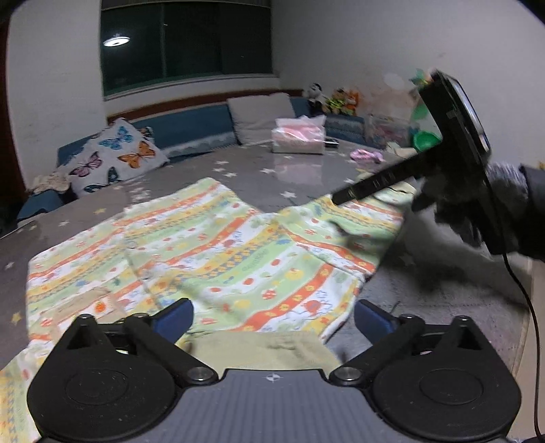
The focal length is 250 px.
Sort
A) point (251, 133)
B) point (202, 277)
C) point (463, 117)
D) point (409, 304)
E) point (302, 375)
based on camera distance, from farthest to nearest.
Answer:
point (251, 133)
point (202, 277)
point (409, 304)
point (463, 117)
point (302, 375)

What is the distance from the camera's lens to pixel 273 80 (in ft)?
8.79

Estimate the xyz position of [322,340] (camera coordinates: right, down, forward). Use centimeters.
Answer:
(3.4, 7.2, 16.8)

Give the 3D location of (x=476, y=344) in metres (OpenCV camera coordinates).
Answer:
(0.071, 0.037, 0.063)

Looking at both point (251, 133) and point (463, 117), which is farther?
point (251, 133)

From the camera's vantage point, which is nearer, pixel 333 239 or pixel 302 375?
pixel 302 375

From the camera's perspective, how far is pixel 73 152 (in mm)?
1247

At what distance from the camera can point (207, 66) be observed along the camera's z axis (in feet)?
7.47

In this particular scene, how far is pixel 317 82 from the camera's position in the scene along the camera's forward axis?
2.30 metres

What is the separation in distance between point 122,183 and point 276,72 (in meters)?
2.99

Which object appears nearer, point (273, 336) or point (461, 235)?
point (273, 336)

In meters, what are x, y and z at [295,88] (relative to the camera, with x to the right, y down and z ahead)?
(0.237, -1.767, 2.588)

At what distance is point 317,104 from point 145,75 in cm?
179.1

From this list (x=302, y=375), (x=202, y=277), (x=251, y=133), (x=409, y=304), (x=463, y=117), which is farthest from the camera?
(x=251, y=133)

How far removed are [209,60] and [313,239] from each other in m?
2.91

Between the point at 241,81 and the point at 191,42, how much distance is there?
2.490 ft

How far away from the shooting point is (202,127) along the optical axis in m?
1.78

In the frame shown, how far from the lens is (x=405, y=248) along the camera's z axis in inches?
10.41

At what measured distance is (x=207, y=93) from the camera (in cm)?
222.7

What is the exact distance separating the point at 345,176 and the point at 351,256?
253 millimetres

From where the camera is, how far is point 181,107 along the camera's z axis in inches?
75.26

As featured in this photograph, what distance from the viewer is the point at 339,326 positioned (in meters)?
0.19

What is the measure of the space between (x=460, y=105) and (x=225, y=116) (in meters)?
2.00
